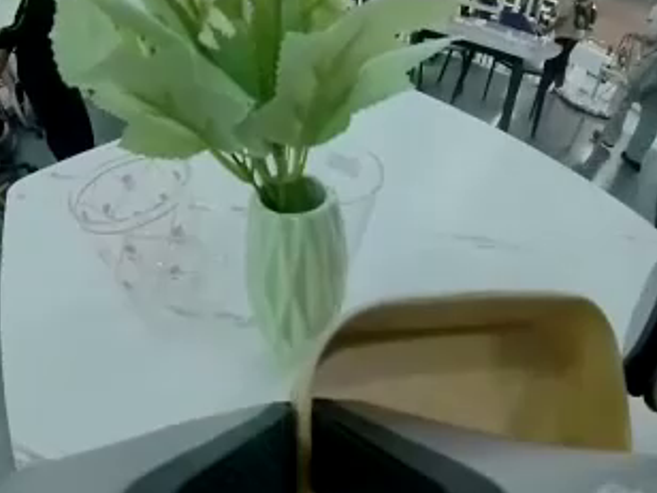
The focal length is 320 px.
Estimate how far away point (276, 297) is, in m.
0.152
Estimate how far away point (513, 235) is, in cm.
28.9
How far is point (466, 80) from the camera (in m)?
2.913
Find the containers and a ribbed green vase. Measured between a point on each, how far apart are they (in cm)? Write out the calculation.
Containers: pixel (495, 361), depth ≈ 14.2 cm
Ribbed green vase: pixel (293, 274), depth ≈ 13.9 cm
Gap in the image plane ≈ 11.2 cm
Depth gap = 14.2 − 13.9 = 0.3 cm
Distance = √(gap in the image plane² + depth gap²) = √(11.2² + 0.3²) = 11.2 cm
